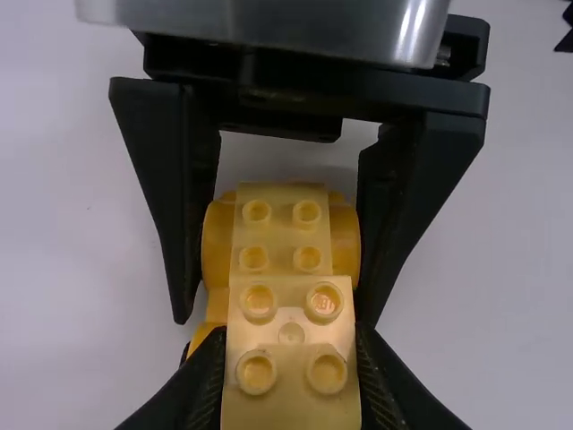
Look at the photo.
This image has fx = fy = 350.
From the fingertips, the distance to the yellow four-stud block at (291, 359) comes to 0.4 inches.
